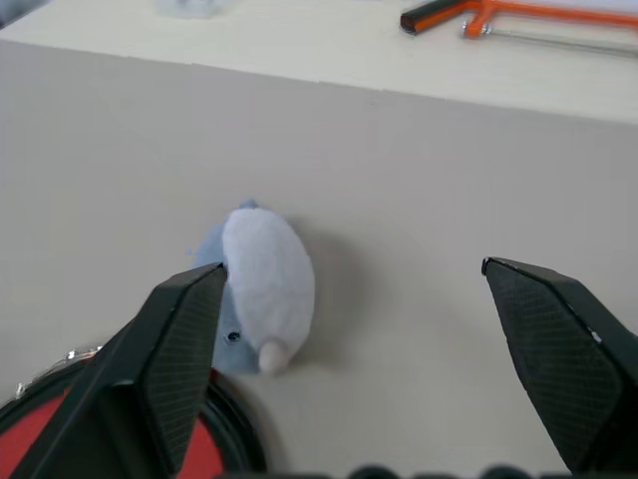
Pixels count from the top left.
Need the closer of the surface at column 369, row 249 and the surface at column 198, row 396 to the camera. surface at column 198, row 396
Tell me how far into the scene the small grey-blue plush toy at column 257, row 291 sits, measured from the camera. (in centimetres) 18.1
what depth is the surface at column 49, row 381 at
(in centimetres) 21.0
Estimate the camera's range to the surface at column 541, row 38. (in centimetres) 38.8
Nearer to camera: the surface at column 274, row 280, or the surface at column 63, row 369? surface at column 274, row 280
Range to the surface at column 296, row 336? (in centimetres) 19.0
How much is the distance from the small grey-blue plush toy at column 257, row 291 to the surface at column 198, row 396? (in centimetres) 10.1
